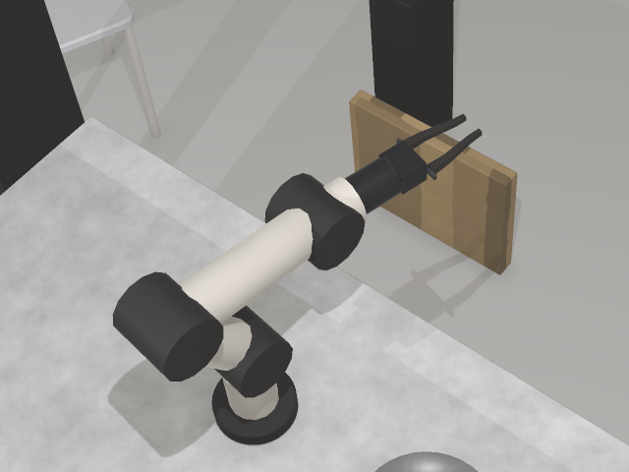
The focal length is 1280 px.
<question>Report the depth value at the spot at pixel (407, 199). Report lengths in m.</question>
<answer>Roughly 3.32 meters.</answer>
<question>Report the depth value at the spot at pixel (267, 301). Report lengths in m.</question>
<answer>Roughly 2.23 meters.</answer>
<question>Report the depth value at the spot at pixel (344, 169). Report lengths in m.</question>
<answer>Roughly 3.53 meters.</answer>
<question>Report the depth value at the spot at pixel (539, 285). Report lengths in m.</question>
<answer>Roughly 3.25 meters.</answer>
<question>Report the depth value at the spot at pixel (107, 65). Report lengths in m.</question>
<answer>Roughly 3.85 meters.</answer>
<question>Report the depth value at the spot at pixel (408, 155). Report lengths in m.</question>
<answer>Roughly 2.01 meters.</answer>
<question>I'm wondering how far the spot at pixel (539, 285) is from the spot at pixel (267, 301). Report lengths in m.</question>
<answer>Around 1.21 meters, point to point.</answer>
